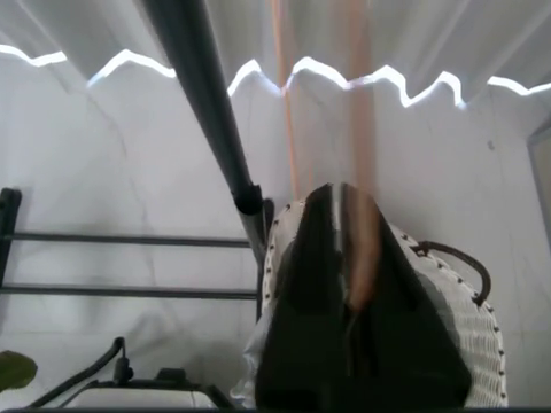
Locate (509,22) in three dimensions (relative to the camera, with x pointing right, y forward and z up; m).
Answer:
(0.595, 0.891, 0.470)

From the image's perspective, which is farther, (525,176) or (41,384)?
(525,176)

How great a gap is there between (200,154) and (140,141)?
0.603 ft

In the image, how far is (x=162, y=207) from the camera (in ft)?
3.64

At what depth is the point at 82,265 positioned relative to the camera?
1073mm

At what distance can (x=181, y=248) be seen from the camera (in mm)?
1082

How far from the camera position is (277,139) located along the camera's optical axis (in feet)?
3.81

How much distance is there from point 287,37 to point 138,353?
0.95m

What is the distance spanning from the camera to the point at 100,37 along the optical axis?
42.89 inches

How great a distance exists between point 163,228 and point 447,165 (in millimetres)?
891

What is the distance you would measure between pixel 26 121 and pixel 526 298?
1597mm

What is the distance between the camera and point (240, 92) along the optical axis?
1.20m

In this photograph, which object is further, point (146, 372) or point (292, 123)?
point (292, 123)

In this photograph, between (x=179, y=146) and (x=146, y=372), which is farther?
(x=179, y=146)

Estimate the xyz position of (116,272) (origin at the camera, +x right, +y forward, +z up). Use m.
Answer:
(-0.440, 1.068, -0.184)

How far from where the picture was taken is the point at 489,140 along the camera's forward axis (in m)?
1.17

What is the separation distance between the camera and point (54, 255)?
108.0cm

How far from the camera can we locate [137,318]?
3.410ft

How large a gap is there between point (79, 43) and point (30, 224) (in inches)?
20.87

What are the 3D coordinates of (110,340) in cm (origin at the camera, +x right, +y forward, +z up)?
(-43.9, 102.6, -35.9)

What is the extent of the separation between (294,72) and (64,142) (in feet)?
2.39
